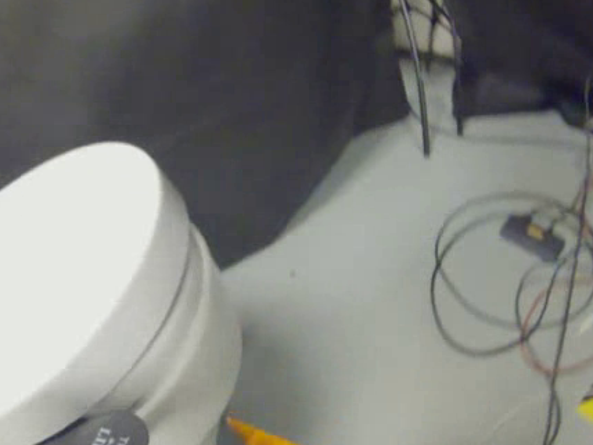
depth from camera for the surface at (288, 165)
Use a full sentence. Looking through the camera, the surface at (288, 165) is about 90.3 cm away.
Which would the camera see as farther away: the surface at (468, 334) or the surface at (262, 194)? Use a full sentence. Checking the surface at (468, 334) against the surface at (262, 194), the farther from the camera turns out to be the surface at (262, 194).
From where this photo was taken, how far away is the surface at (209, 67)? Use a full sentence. Measured from the camera, the surface at (209, 67) is 69.5 cm away.
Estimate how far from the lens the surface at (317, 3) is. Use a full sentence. Relative to the camera, the surface at (317, 3) sits at a depth of 75.1 cm.
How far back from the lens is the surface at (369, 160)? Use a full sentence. In this image, the depth of the surface at (369, 160) is roughly 116.3 cm.
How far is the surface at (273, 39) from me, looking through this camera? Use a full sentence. The distance between the lens and the surface at (273, 39) is 73.3 cm.
